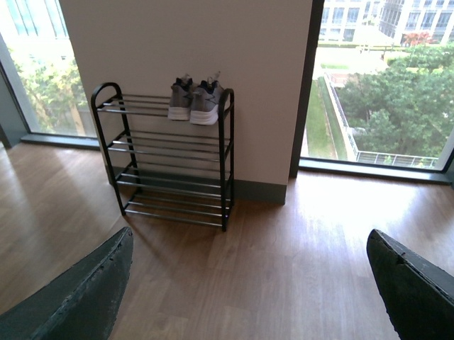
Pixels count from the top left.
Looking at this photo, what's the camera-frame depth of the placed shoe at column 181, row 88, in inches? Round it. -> Close to 36 inches.
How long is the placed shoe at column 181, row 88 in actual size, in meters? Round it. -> Around 0.14 meters, longest side.
